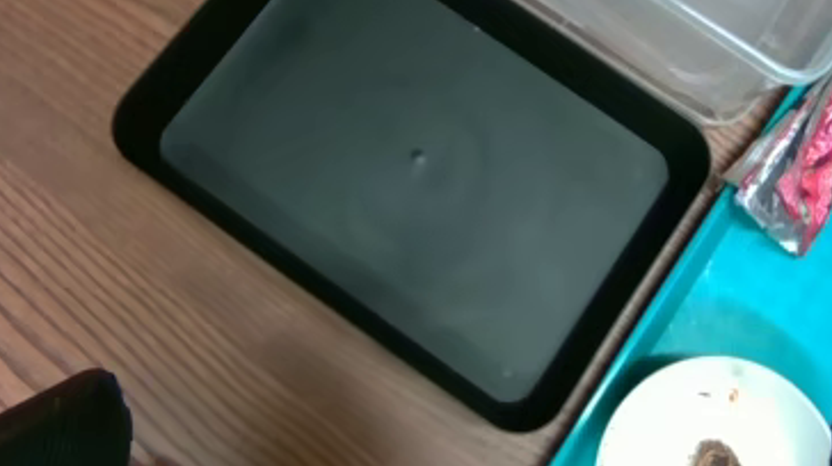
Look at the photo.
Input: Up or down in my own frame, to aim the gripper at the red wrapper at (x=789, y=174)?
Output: Down.
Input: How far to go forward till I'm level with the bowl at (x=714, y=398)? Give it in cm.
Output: 21.8 cm.
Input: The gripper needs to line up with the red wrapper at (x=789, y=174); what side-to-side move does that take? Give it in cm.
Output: Right by 16.5 cm.
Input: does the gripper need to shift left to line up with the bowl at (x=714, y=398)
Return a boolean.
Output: False
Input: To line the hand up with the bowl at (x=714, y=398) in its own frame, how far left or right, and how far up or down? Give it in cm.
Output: Right by 11.9 cm, down by 21.1 cm.
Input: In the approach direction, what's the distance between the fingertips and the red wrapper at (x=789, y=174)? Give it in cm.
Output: 28.5 cm.
